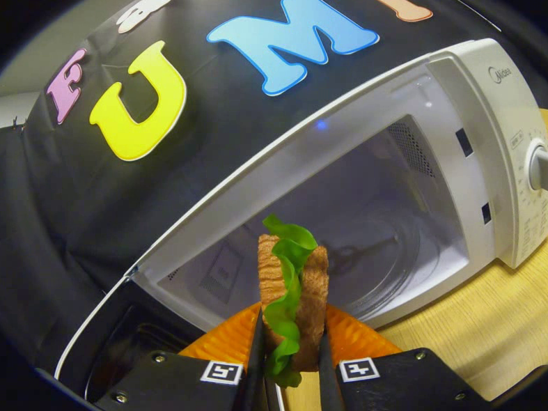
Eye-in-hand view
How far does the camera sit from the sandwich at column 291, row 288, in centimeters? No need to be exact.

10

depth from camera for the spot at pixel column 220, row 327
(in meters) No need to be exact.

0.10

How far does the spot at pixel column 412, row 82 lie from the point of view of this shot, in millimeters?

95

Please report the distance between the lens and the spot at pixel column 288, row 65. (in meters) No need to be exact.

0.38

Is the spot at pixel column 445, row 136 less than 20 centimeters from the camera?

Yes.

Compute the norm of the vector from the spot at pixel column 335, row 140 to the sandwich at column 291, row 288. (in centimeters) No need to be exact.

9

